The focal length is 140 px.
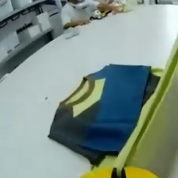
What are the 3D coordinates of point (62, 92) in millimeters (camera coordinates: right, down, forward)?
(-90, 12, 471)

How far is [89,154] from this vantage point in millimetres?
256

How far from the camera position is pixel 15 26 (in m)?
2.236

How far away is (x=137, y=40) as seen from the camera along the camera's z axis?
0.629 m

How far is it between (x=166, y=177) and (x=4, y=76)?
1.293 m

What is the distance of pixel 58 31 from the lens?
2094 millimetres

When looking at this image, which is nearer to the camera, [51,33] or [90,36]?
[90,36]

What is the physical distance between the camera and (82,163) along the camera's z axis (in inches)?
10.20

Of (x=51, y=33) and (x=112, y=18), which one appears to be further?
(x=51, y=33)

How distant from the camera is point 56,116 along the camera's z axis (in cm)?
38.4

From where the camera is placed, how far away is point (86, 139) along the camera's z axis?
0.952 ft

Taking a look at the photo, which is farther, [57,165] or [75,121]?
[75,121]

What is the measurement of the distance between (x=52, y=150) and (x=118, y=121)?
6.75 inches

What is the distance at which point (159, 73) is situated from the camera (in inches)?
15.47

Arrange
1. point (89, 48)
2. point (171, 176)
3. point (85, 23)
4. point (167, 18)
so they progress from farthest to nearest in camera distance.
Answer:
point (85, 23), point (167, 18), point (89, 48), point (171, 176)

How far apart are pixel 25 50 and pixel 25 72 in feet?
6.435

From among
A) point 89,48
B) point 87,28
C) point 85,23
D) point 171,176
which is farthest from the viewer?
point 85,23

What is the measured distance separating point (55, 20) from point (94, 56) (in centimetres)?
178.4

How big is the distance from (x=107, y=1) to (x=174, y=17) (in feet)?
4.023

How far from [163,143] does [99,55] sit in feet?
1.512

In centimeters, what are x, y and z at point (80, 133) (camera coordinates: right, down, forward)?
(-2.0, 10.0, 31.0)

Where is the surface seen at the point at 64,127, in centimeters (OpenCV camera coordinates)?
(-6.4, 9.3, 34.5)

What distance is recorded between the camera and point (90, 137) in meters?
0.292
